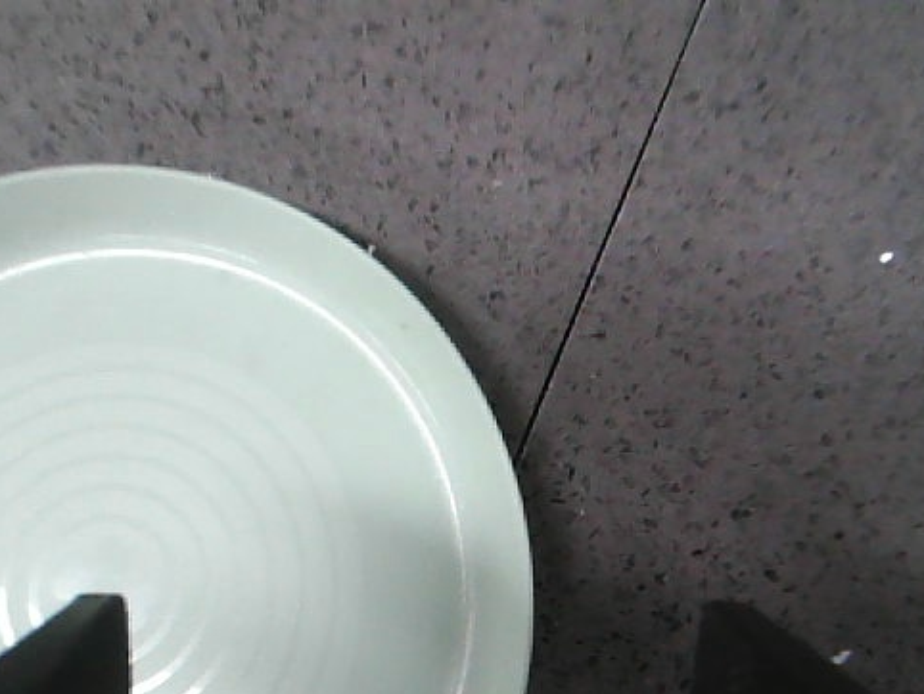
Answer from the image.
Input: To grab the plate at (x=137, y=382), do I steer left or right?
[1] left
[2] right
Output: [1] left
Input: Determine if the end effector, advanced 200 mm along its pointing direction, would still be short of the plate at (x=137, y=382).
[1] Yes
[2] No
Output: [2] No
